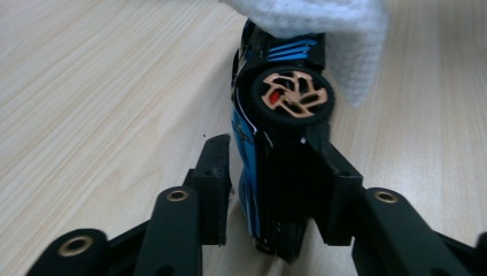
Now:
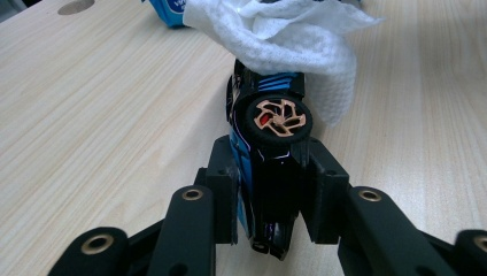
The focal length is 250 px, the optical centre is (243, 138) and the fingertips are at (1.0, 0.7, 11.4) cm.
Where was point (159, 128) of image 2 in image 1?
[157, 94]
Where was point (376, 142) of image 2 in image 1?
[390, 113]
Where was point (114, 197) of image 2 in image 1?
[109, 164]
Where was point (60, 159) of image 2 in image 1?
[51, 123]
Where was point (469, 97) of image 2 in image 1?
out of view
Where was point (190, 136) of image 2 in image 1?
[191, 103]
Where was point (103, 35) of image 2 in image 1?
out of view
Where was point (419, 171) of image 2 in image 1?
[436, 145]
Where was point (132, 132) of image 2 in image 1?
[129, 98]
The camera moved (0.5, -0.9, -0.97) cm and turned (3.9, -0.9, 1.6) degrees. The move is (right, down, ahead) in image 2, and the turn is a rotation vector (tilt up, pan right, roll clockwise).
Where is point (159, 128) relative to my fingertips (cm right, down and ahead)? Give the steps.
Same point in image 1: (157, 94)
Lens distortion: small
Without the rotation = (157, 94) rotated by (-3.9, 0.9, -1.6) degrees = (161, 114)
Parallax in y = 114 - 128 = -14 px
Pixels from centre = 114 - 138 = -24 px
Depth = (focal length * move down - pixels from centre * move ahead) / parallax = (250 * (-0.9) - (-24) * (-0.97)) / (-14) = (-225 - 23.28) / (-14) = -248.28 / (-14) = 17.7 cm
Right of the camera = (x - centre x) * depth / focal length = (159 - 243) * 17.7 / 250 = -5.9 cm
Down from the camera = (y - centre y) * depth / focal length = (128 - 138) * 17.7 / 250 = -0.7 cm
Offset = (right, down, depth) - fingertips = (-5.9, -0.7, 17.7) - (1.0, 0.7, 11.4) = (-6.9, -1.4, 6.3) cm
If I closed now, would that point be between the fingertips? no
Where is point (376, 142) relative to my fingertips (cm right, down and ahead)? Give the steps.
Same point in image 1: (390, 113)
Lens distortion: small
Without the rotation = (390, 113) rotated by (-3.9, 0.9, -1.6) degrees = (394, 126)
Parallax in x = 394 - 376 = 18 px
Pixels from centre = 394 - 243 = 151 px
Depth = (focal length * move right - pixels from centre * move ahead) / parallax = (250 * 0.5 - 151 * (-0.97)) / 18 = (125 - (-146.47)) / 18 = 271.47 / 18 = 15.1 cm
Right of the camera = (x - centre x) * depth / focal length = (376 - 243) * 15.1 / 250 = 8.0 cm
Down from the camera = (y - centre y) * depth / focal length = (142 - 138) * 15.1 / 250 = 0.2 cm
Offset = (right, down, depth) - fingertips = (8.0, 0.2, 15.1) - (1.0, 0.7, 11.4) = (7.0, -0.5, 3.7) cm
If I closed now, would that point be between the fingertips? no
